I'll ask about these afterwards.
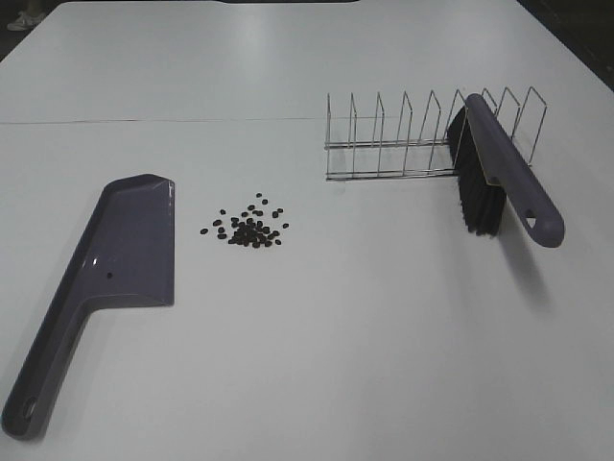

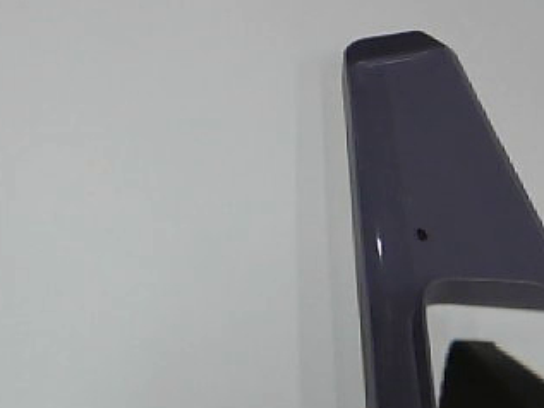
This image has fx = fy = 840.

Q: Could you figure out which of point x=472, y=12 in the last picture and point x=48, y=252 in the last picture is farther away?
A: point x=472, y=12 in the last picture
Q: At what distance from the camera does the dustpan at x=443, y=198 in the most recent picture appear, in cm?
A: 49.6
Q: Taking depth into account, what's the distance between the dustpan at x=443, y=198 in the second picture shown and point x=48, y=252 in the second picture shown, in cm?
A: 22.5
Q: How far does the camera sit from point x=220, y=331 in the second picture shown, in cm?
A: 42.7
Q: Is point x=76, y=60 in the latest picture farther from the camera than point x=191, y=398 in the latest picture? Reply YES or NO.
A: YES
